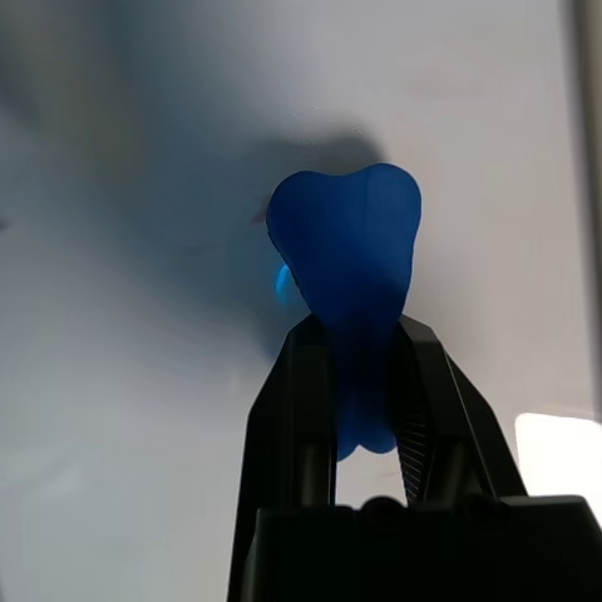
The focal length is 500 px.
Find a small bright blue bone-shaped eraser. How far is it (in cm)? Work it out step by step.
Pixel: (343, 231)
Endpoints: (340, 175), (367, 447)
Span in pixels = sqrt((367 - 340)^2 + (447 - 175)^2) = 273 px
Real span ≈ 7.3 cm
Distance = focal length * real span / span in pixels = 500 * 7.3 / 273 = 13.4 cm
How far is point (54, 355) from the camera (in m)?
0.158
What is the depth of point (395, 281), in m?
0.128
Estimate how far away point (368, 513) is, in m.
0.065
